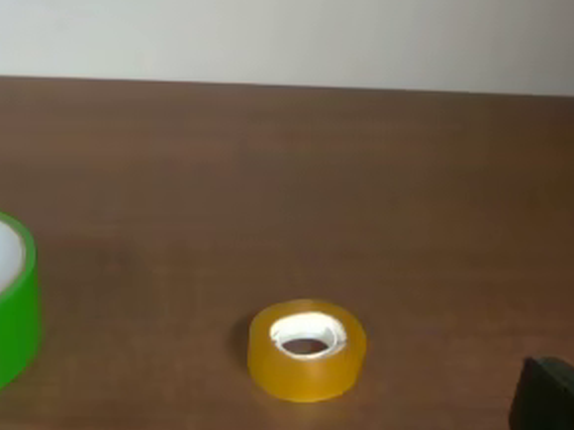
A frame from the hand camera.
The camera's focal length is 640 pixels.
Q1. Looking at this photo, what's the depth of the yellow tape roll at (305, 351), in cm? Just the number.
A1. 32.2

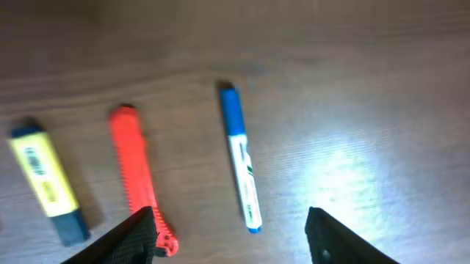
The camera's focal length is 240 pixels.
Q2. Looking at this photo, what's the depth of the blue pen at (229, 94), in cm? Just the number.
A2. 19.5

